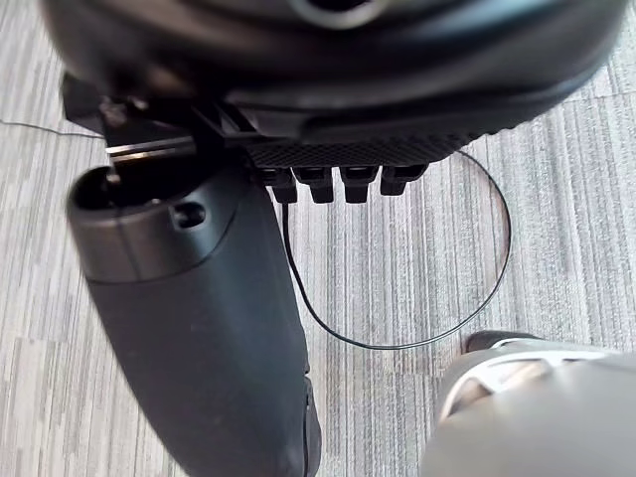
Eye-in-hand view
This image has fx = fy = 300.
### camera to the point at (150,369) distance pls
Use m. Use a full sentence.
The point at (150,369) sits 0.061 m from the camera.

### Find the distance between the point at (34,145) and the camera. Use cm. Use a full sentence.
Relative to the camera, the point at (34,145) sits at a depth of 99.4 cm.

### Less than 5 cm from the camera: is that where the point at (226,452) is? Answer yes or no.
no

